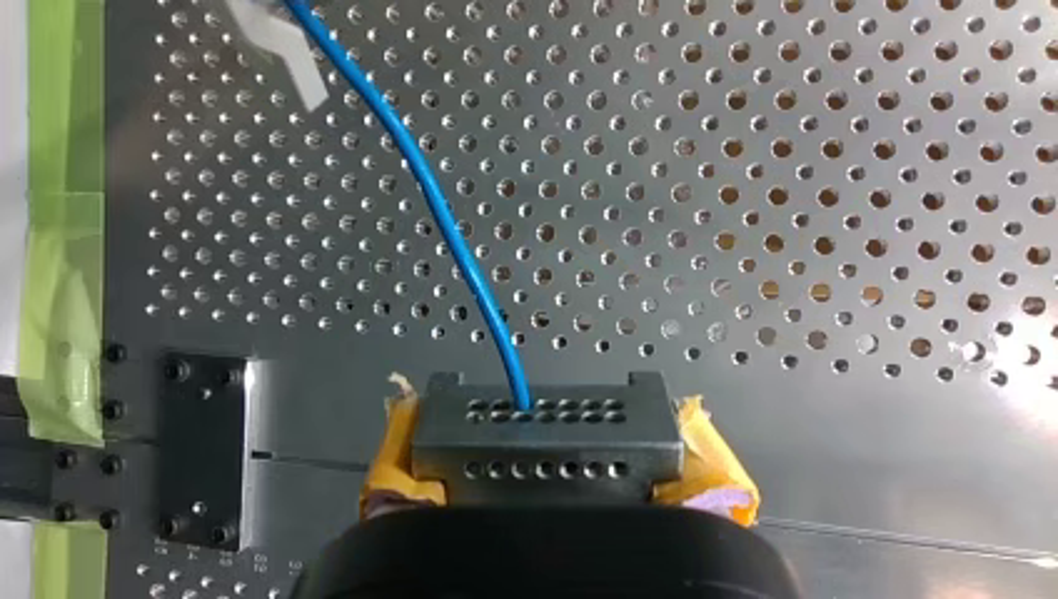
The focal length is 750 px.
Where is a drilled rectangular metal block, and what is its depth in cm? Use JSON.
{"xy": [582, 450], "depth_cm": 11.2}
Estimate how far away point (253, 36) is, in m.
0.378
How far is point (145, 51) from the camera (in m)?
0.393
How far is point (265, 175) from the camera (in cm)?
37.9
